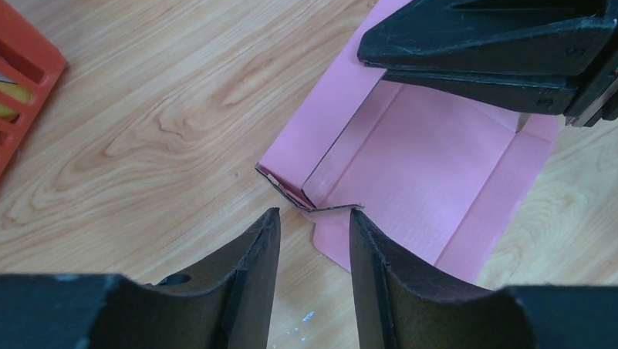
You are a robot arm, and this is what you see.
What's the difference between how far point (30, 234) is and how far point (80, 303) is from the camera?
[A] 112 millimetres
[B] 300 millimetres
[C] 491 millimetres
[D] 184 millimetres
[D]
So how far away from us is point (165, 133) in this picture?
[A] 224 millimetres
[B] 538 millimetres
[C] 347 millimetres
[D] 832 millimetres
[A]
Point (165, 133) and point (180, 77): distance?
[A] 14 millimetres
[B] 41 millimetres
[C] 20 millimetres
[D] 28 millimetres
[B]
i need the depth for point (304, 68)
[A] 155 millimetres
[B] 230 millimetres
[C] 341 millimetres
[B]
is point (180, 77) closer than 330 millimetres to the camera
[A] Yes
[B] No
[A]
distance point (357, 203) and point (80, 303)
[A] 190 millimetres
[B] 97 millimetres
[A]
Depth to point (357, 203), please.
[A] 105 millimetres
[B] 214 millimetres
[B]
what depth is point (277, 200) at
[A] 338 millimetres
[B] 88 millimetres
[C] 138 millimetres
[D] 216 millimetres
[D]
